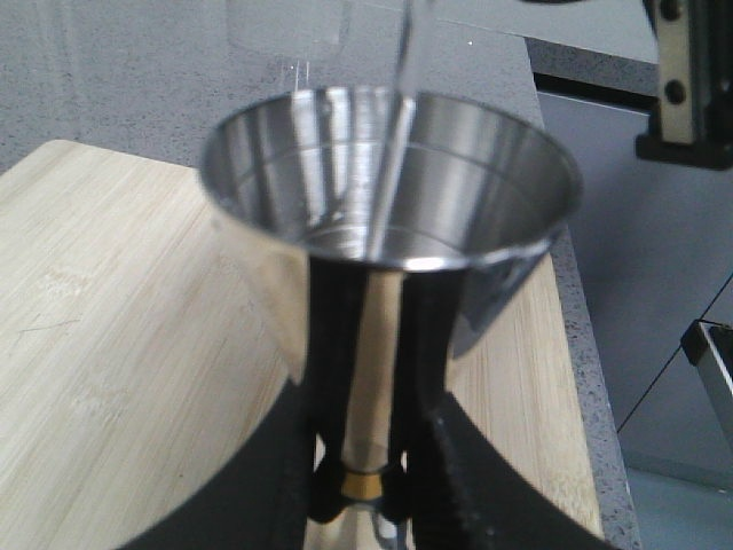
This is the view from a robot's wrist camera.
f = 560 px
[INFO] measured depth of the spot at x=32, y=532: 6 inches
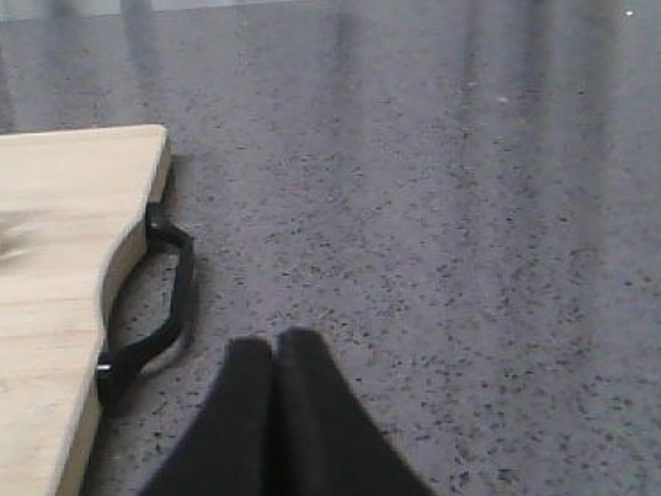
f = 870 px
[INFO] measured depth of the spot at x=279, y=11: 27 inches
